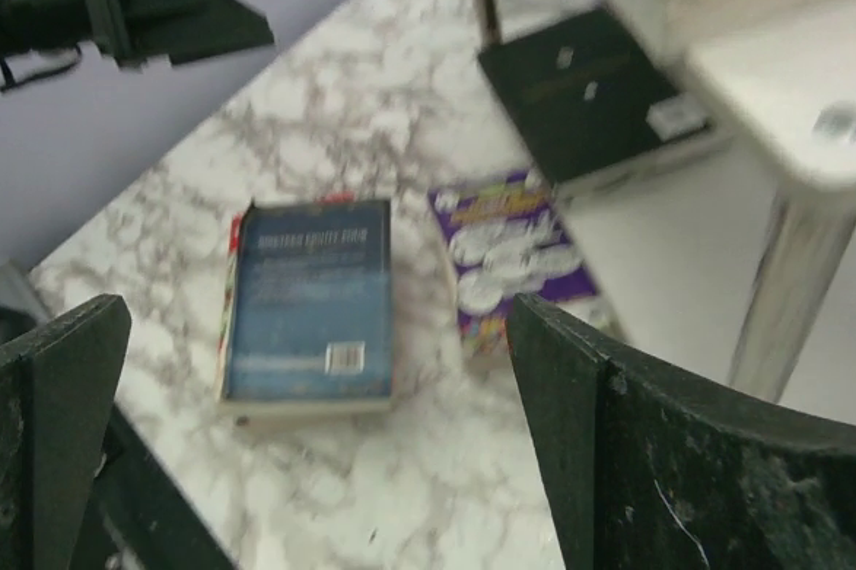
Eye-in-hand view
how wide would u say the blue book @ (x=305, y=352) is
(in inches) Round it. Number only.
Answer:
6
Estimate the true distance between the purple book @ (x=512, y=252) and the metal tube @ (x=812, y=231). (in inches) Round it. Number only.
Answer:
15
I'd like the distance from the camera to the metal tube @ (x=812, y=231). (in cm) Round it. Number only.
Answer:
20
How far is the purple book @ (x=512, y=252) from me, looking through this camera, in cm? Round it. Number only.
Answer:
58
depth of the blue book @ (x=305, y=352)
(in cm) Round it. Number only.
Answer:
51
